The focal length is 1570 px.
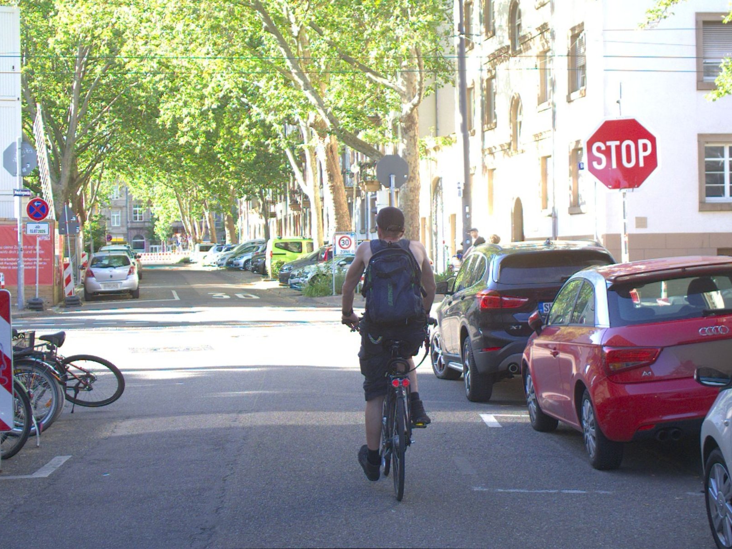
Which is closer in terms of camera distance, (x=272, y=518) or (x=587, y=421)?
(x=272, y=518)

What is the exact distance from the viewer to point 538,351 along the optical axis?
1345 cm

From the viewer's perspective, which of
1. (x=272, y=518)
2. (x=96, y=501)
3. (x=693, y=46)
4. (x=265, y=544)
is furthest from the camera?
(x=693, y=46)

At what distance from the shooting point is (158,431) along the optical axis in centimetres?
1353

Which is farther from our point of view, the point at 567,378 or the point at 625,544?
the point at 567,378

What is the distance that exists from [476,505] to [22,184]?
129 feet

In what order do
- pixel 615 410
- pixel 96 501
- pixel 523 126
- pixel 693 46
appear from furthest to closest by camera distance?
pixel 523 126, pixel 693 46, pixel 615 410, pixel 96 501

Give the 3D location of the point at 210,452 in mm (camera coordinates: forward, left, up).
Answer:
(11671, 1160, -1318)

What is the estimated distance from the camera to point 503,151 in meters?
54.6

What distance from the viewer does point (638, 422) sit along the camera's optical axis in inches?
418

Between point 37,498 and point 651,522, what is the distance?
12.8 ft

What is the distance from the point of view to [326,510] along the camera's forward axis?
360 inches

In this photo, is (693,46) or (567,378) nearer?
(567,378)

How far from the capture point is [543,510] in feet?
30.4

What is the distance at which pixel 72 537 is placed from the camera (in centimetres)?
840

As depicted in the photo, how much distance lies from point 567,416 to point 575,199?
33.5m

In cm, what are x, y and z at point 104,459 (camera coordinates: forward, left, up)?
(1169, 196, -137)

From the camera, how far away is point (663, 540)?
8440mm

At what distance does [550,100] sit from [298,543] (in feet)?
135

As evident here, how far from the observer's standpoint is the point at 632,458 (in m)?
10.9

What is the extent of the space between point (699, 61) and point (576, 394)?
31.2 metres

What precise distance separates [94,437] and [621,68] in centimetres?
3003

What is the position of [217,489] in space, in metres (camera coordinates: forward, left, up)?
(9.89, 0.94, -1.35)
